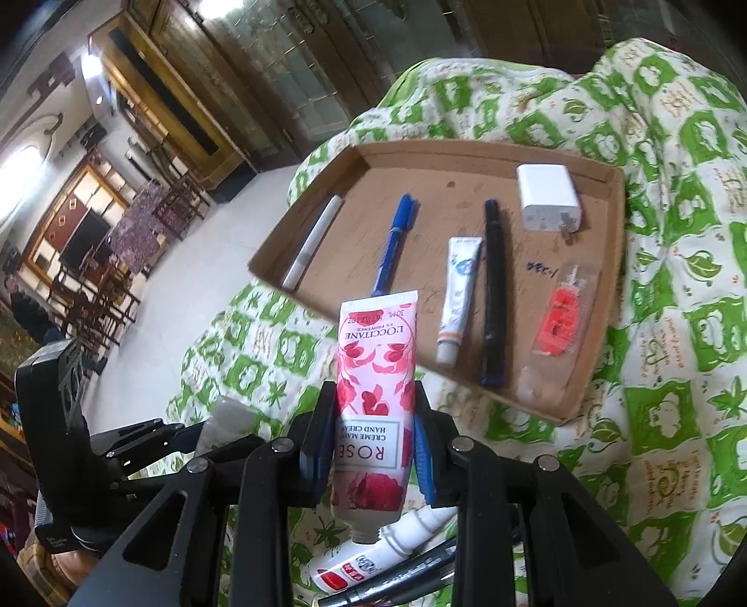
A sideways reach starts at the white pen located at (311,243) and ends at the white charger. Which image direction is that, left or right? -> right
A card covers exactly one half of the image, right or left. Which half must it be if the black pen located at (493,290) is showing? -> left
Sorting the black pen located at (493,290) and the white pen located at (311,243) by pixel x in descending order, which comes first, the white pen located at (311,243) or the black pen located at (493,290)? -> the black pen
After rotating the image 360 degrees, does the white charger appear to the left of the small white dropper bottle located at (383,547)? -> no
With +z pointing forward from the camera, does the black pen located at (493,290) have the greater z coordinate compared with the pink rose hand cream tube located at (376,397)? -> yes
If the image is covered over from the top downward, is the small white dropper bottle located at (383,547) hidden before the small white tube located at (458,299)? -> no
